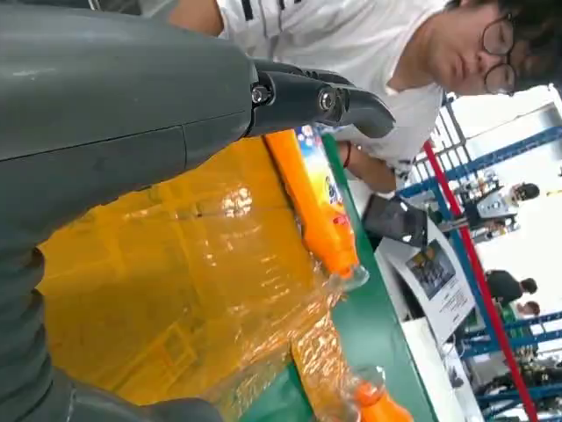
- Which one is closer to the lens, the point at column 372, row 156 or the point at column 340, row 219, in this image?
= point at column 340, row 219
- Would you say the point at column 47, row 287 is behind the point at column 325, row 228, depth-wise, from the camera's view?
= nope
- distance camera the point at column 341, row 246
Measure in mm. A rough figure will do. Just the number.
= 527
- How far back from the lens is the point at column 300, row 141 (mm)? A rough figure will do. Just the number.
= 533
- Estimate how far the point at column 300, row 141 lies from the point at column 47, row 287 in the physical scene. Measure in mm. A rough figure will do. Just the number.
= 373
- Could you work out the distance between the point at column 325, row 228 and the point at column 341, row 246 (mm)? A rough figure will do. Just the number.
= 34
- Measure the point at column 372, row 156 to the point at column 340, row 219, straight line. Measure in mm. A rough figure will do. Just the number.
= 476
